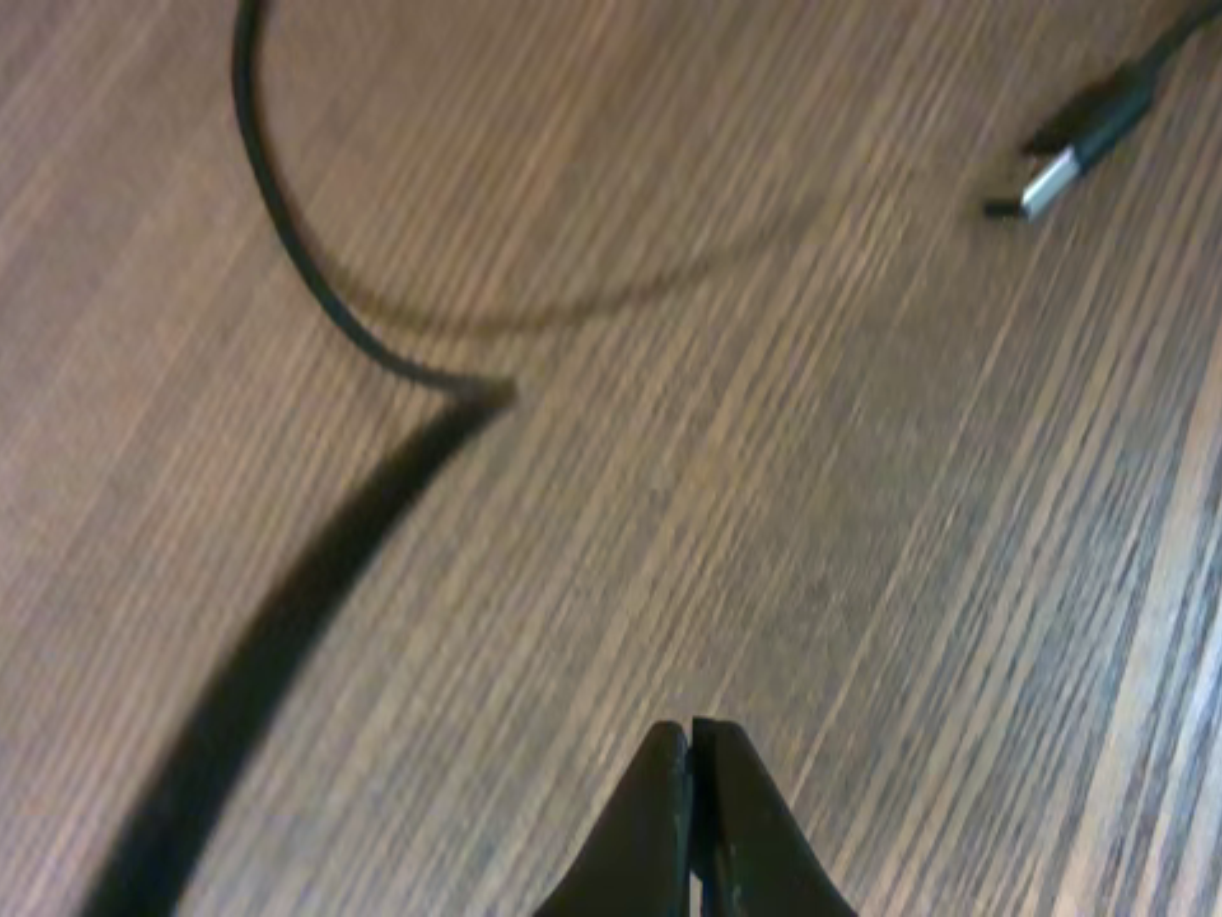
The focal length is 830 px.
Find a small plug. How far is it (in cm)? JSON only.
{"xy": [1106, 110], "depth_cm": 14.8}
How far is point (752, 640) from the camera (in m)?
0.132
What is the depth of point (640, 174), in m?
0.158
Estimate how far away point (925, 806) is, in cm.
12.3
